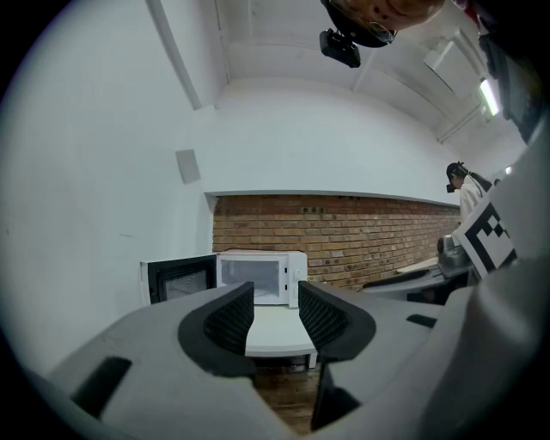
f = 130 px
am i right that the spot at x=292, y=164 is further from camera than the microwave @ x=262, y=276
Yes.
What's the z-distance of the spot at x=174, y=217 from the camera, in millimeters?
715
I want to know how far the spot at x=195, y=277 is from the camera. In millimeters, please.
416
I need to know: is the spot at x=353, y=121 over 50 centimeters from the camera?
Yes.
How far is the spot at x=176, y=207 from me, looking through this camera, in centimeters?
73.2
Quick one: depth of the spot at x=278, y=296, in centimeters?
54.4
